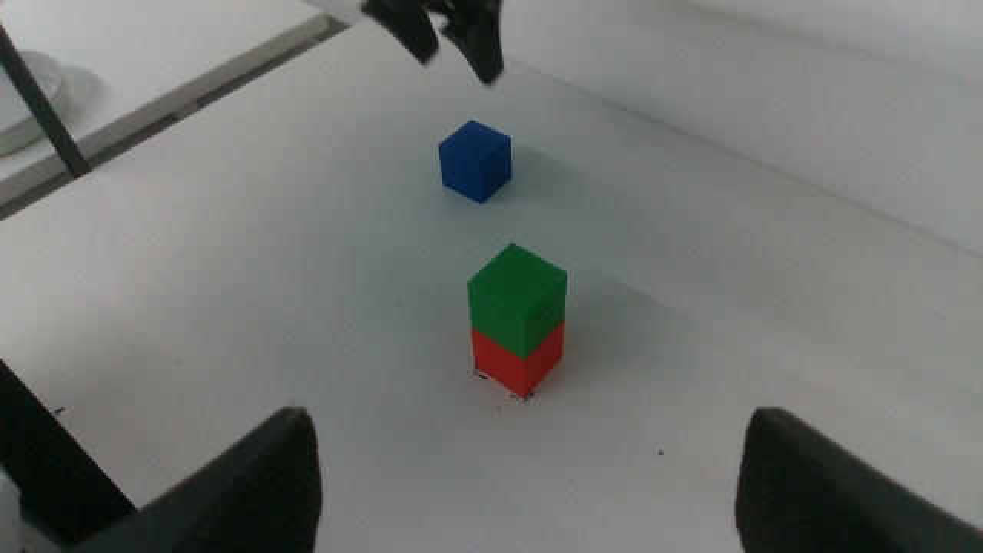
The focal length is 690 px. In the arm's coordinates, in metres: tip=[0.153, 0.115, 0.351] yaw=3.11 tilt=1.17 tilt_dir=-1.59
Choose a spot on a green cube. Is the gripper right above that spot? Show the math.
Green cube: at (516, 289)
Going straight down, the gripper lands: below the picture
Error right in the picture ≈ 0.004 m
Error up in the picture ≈ 0.269 m
Picture right, in the arm's axes = (cos(yaw), sin(yaw)) = (cos(3.11), sin(3.11)) = (-1.000, 0.032)
Picture up, in the arm's axes = (-sin(yaw), cos(yaw)) = (-0.032, -1.000)
Move = error right × picture right + error up × picture up = 0.004 × (-1.000, 0.032) + 0.269 × (-0.032, -1.000) = (-0.013, -0.269) m
Goal = tip + move = (0.153, 0.115) + (-0.013, -0.269) = (0.140, -0.154) m
Distance to move = √((-0.013)² + (-0.269)²) = 0.269 m
Lined up (within 0.02 m)? 0.269 ≥ 0.02, so no
